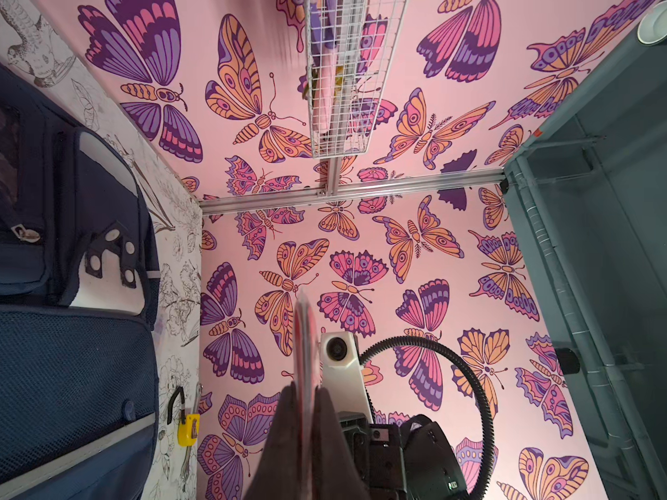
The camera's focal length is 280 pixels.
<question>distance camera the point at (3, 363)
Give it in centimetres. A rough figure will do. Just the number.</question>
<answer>16</answer>
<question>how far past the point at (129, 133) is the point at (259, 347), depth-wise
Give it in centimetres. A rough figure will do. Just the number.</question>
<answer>29</answer>
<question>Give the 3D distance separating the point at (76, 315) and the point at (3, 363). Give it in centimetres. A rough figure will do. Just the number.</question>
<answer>6</answer>
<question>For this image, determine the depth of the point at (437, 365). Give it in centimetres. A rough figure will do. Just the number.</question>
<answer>79</answer>
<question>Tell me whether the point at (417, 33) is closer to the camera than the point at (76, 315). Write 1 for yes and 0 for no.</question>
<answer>0</answer>
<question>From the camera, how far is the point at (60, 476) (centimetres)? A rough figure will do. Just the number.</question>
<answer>18</answer>
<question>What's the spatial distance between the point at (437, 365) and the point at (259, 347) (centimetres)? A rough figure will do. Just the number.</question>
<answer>48</answer>
